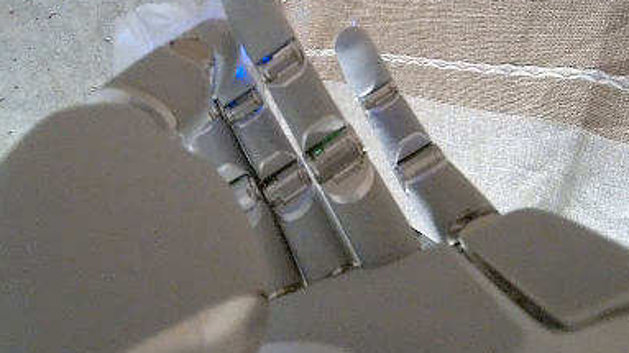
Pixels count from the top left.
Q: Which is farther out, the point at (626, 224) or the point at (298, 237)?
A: point at (626, 224)
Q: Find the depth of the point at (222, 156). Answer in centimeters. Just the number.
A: 11.3
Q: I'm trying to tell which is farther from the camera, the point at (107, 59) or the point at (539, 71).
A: point at (107, 59)
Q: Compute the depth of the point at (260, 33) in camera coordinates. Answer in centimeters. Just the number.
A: 10.4
